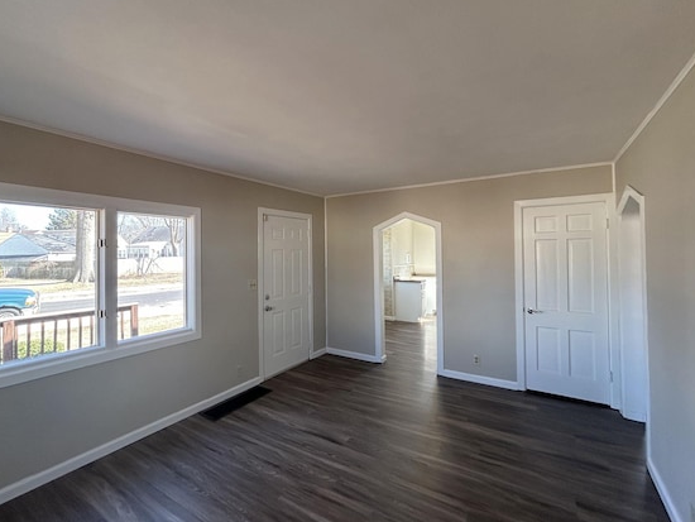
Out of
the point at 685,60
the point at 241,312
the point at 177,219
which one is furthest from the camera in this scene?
the point at 241,312

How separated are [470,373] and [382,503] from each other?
248 centimetres

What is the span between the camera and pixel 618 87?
6.22 feet

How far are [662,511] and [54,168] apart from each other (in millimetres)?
4691

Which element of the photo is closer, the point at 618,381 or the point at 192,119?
the point at 192,119

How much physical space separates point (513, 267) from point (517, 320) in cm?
62

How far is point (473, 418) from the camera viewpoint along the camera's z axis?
3365 millimetres

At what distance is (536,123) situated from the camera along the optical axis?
2.41 metres

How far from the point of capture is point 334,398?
3.79 metres

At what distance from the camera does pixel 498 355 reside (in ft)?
13.6

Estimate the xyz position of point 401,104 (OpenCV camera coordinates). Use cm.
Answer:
(32, -96, 202)

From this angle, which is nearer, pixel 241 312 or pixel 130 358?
pixel 130 358

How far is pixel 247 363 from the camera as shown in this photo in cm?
399

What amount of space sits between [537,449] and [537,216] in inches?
93.4

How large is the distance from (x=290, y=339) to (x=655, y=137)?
4205 millimetres

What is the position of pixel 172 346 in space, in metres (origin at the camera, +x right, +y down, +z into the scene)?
(-1.71, 0.83, 3.17)

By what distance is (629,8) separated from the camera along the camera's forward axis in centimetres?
126

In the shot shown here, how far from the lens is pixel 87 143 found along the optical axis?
98.5 inches

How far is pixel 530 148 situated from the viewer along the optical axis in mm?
3023

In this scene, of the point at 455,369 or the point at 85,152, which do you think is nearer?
the point at 85,152

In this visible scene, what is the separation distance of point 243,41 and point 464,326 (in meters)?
3.96

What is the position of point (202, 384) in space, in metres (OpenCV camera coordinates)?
(-1.53, 1.30, 3.46)

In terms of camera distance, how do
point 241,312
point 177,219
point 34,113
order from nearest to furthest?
point 34,113
point 177,219
point 241,312
